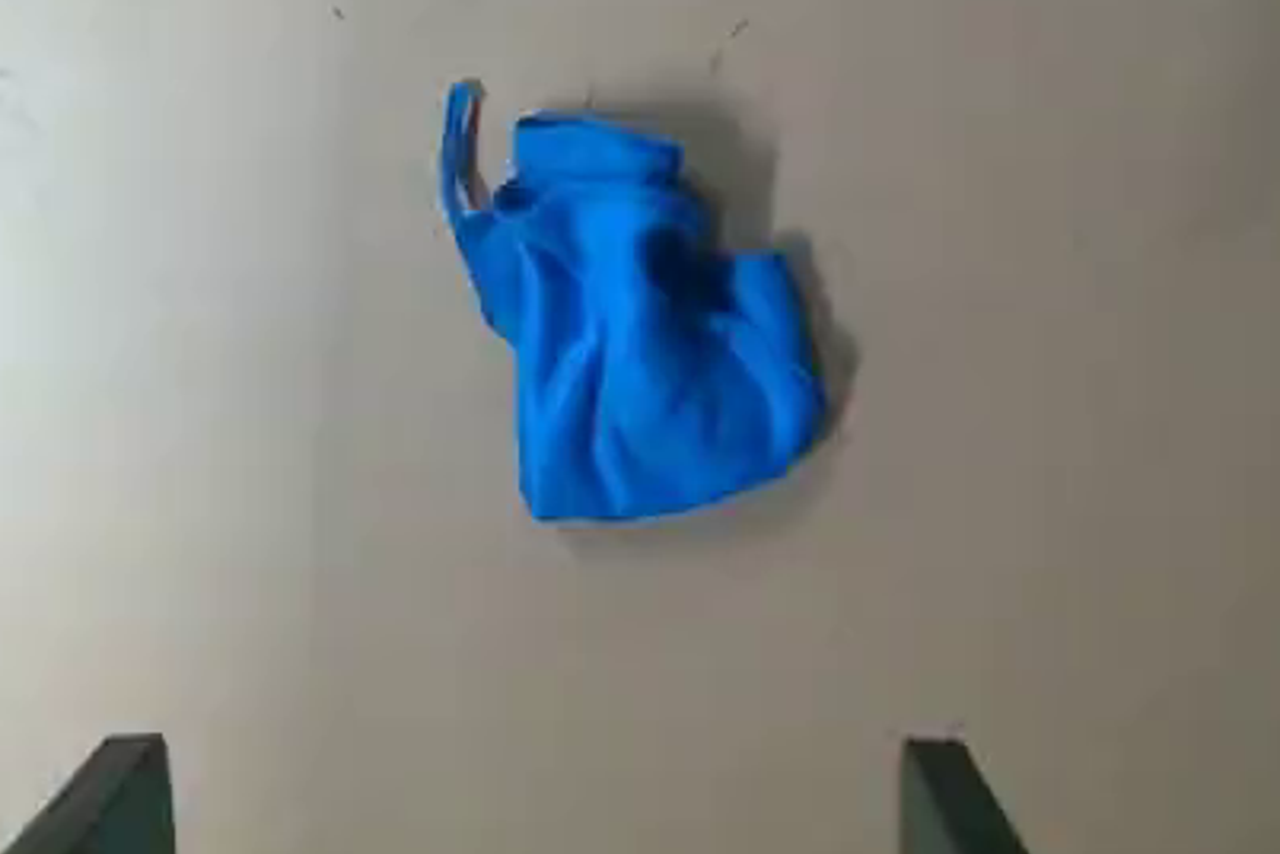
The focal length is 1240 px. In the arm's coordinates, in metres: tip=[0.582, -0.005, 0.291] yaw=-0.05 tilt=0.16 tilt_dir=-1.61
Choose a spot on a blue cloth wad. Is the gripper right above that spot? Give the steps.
Blue cloth wad: pixel (638, 361)
Going straight down, the gripper lands at: (586, 272)
Gap right in the image ≈ 0.016 m
Gap up in the image ≈ -0.028 m
Image right, in the arm's axes = (cos(yaw), sin(yaw)) = (cos(-0.05), sin(-0.05)) = (0.999, -0.050)
Image up, in the arm's axes = (-sin(yaw), cos(yaw)) = (0.050, 0.999)
Move = gap right × image right + gap up × image up = 0.016 × (0.999, -0.050) + (-0.028) × (0.050, 0.999) = (0.015, -0.029) m
New position = tip + move = (0.582, -0.005) + (0.015, -0.029) = (0.597, -0.034) m
Distance to move = √(0.015² + (-0.029)²) = 0.033 m
Lined up (within 0.02 m)? 0.033 ≥ 0.02, so no
